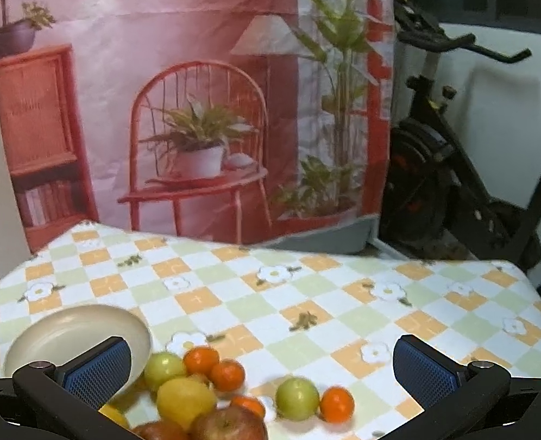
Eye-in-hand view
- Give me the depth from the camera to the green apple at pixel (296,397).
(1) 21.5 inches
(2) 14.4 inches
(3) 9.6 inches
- (2) 14.4 inches
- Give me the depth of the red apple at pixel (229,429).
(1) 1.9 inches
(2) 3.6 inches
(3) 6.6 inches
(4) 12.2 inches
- (4) 12.2 inches
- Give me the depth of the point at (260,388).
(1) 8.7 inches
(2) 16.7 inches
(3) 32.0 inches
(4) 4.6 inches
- (2) 16.7 inches
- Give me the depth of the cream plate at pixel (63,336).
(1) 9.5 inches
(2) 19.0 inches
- (2) 19.0 inches
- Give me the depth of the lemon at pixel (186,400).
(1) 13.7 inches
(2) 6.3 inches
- (1) 13.7 inches
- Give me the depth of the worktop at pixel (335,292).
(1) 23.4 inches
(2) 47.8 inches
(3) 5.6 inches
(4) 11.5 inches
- (1) 23.4 inches
